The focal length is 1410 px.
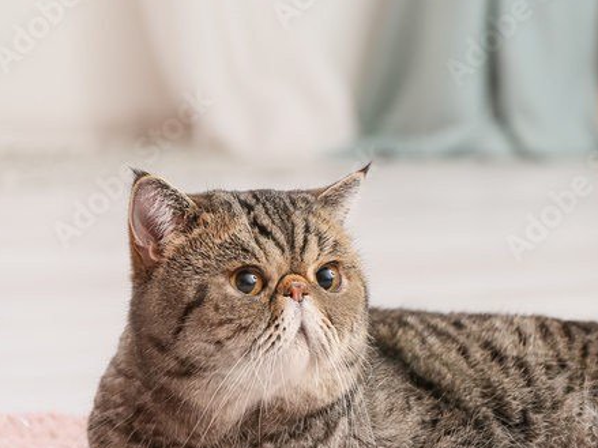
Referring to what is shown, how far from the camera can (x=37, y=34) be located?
468 centimetres

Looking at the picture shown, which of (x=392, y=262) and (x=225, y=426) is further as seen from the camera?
(x=392, y=262)

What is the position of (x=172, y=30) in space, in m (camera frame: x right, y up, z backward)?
(-0.40, 0.61, -4.55)

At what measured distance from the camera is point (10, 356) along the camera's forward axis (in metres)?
2.16

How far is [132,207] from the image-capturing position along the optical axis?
4.11ft

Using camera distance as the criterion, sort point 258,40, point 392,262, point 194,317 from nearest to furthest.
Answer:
point 194,317 < point 392,262 < point 258,40

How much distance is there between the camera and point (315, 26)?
16.3 feet

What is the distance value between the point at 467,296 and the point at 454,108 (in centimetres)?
222

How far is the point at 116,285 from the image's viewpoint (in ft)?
8.68

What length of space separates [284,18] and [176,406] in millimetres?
3510

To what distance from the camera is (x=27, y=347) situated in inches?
86.5

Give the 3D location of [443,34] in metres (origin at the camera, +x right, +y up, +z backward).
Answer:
(0.48, 0.63, -4.65)

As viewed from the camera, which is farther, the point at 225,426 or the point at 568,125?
the point at 568,125

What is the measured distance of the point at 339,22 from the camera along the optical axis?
197 inches

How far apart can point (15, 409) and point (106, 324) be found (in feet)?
1.52

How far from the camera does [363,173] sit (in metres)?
1.34

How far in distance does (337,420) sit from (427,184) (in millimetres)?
2699

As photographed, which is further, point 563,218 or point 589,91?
point 589,91

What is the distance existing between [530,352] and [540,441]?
109mm

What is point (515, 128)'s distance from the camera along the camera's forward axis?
4559 mm

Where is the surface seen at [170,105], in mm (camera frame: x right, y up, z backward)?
(-433, 404, -4870)

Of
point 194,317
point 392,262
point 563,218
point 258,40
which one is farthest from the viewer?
point 258,40

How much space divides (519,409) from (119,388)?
40 centimetres
